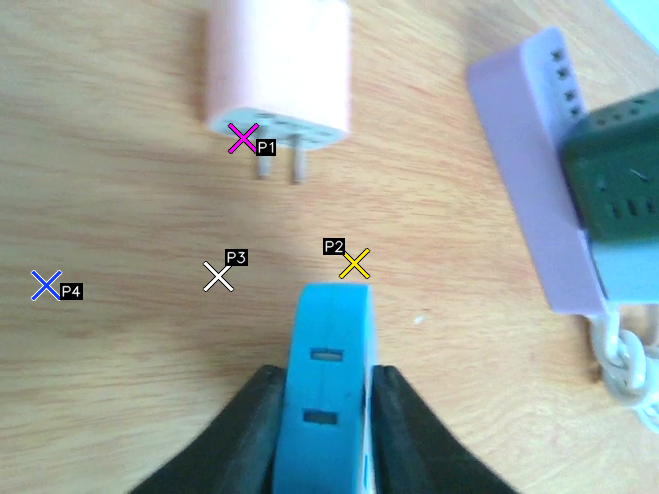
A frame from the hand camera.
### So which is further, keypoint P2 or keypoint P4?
keypoint P2

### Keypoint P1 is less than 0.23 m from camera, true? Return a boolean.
true

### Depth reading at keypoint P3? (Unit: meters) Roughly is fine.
approx. 0.13 m

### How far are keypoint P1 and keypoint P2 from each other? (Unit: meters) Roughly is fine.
approx. 0.06 m

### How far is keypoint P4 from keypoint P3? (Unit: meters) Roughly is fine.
approx. 0.04 m

